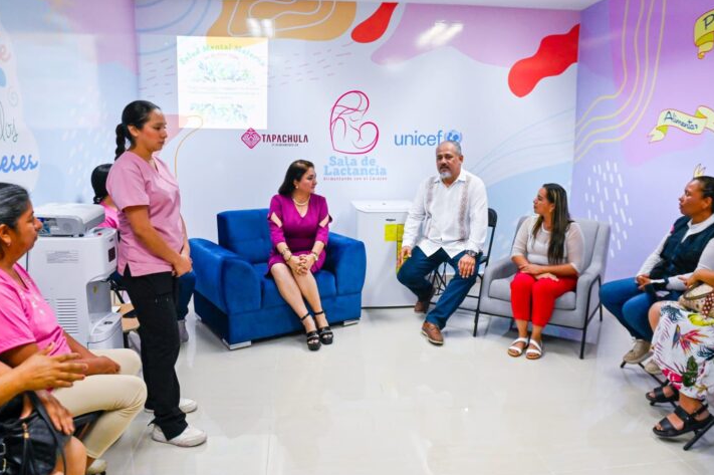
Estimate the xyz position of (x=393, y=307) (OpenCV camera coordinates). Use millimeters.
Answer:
(319, 620, 4928)

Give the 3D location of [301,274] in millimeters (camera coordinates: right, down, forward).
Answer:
(-397, 267, 4007)

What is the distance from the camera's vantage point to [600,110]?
543 centimetres

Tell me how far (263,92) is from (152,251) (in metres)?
3.17

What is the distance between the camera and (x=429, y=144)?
5633 mm

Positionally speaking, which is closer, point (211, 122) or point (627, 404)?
point (627, 404)

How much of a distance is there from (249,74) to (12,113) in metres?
2.58

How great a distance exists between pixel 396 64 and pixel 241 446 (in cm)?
396

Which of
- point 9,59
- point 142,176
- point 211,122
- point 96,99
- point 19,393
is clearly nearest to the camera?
point 19,393

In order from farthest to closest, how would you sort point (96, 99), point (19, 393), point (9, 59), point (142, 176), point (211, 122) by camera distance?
1. point (211, 122)
2. point (96, 99)
3. point (9, 59)
4. point (142, 176)
5. point (19, 393)

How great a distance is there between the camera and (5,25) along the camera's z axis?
115 inches

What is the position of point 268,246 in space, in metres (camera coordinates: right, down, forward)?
(-0.73, 0.07, 4.59)

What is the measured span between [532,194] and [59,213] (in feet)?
15.2

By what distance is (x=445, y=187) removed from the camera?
4458mm

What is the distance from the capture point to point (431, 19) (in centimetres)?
542

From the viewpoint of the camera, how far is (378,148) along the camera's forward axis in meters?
5.56

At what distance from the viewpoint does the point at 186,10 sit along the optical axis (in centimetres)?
512

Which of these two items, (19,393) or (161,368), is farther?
(161,368)

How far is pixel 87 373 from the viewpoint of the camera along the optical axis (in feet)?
6.99

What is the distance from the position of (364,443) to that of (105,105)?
3.37 meters

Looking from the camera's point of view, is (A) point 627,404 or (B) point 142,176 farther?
(A) point 627,404

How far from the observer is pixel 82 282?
262cm

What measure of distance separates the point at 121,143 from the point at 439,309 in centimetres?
248
